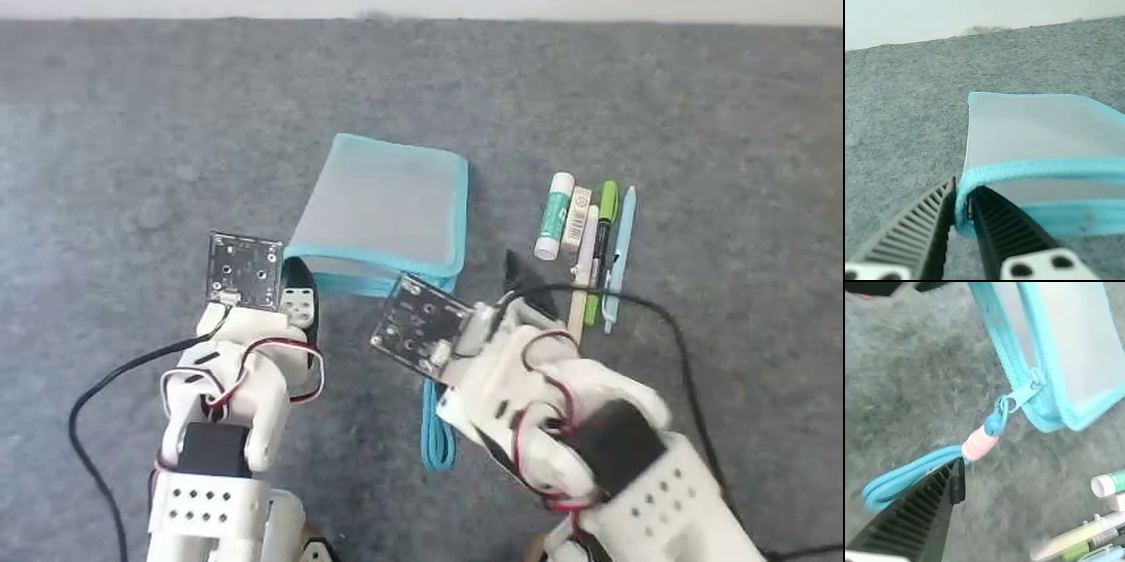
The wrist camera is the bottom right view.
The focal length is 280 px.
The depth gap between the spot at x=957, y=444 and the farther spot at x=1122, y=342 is 10 cm.
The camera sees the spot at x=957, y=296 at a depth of 28 cm.
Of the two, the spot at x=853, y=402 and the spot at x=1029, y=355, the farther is the spot at x=853, y=402.
